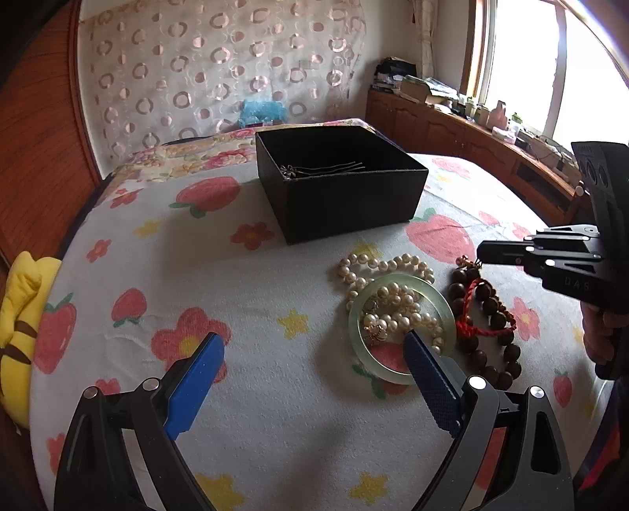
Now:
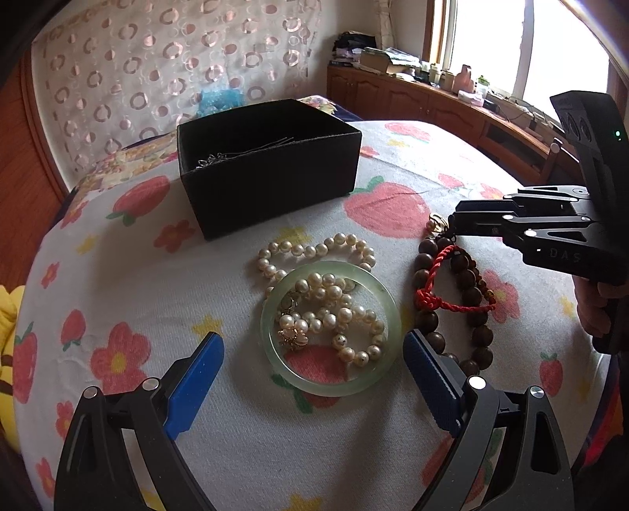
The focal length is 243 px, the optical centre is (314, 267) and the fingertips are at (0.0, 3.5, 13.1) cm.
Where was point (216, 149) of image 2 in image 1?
[287, 161]
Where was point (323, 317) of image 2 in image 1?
[398, 319]
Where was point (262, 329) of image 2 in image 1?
[351, 324]
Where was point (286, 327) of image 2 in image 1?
[372, 324]
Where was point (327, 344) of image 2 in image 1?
[398, 342]
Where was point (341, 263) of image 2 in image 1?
[412, 278]
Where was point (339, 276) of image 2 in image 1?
[410, 288]
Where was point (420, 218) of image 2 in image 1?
[465, 249]
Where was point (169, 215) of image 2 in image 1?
[244, 215]
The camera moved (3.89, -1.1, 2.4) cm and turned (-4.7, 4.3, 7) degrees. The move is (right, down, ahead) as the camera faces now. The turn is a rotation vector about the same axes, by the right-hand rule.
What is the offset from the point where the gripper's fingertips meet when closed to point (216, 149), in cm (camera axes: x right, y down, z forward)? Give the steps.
Same point in image 1: (287, 161)
Lens distortion: too large to triangulate
Estimated depth ≈ 21.9 cm
Right of the camera ≈ -10.4 cm
Down from the camera ≈ -12.5 cm
Offset = (right, down, depth) − fingertips = (-10.4, -12.5, 21.9) − (0.0, 3.5, 13.1) = (-10.4, -16.0, 8.8) cm
Between the fingers? no
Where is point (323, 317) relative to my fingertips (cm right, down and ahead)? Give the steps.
Same point in image 1: (398, 319)
Lens distortion: too large to triangulate
Estimated depth ≈ 12.3 cm
Right of the camera = (x − centre x) × depth ÷ focal length = (323 − 314) × 12.3 ÷ 243 = 0.5 cm
Down from the camera = (y − centre y) × depth ÷ focal length = (317 − 267) × 12.3 ÷ 243 = 2.5 cm
Offset = (right, down, depth) − fingertips = (0.5, 2.5, 12.3) − (0.0, 3.5, 13.1) = (0.5, -1.0, -0.8) cm
Between the fingers? maybe
